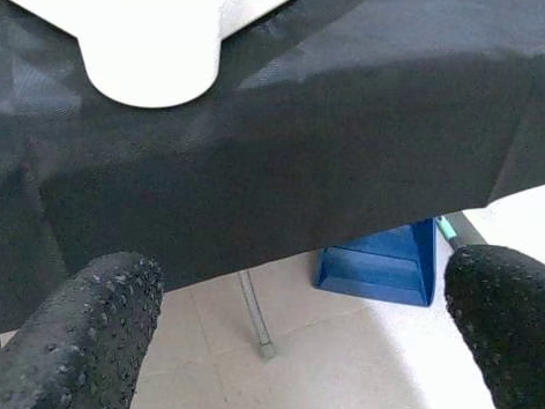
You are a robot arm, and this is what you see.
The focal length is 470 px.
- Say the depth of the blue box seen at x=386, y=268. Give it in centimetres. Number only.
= 91.6
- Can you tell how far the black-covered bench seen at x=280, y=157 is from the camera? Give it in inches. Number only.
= 10.1
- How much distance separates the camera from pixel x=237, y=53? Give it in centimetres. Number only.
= 24.2
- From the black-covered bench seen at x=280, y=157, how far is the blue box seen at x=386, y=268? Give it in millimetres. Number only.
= 711
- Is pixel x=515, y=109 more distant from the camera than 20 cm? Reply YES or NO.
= YES
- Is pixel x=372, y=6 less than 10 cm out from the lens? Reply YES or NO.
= NO
